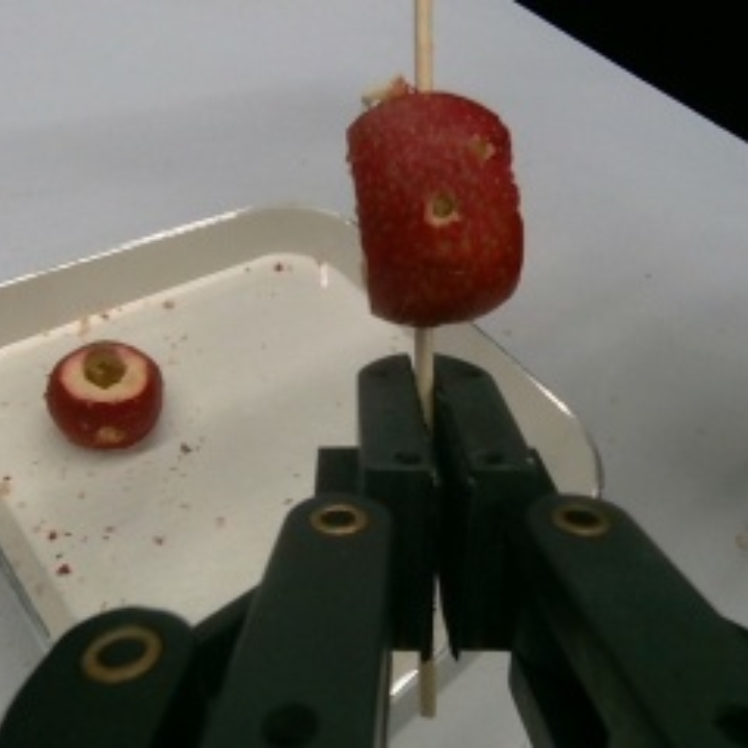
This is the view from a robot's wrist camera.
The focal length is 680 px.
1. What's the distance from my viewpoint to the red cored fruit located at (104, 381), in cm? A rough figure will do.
Approx. 18 cm
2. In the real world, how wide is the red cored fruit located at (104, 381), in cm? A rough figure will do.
Approx. 3 cm
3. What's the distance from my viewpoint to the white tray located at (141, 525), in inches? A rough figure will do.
Approx. 7 in
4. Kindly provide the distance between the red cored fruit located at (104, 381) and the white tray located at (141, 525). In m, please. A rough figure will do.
Approx. 0.04 m
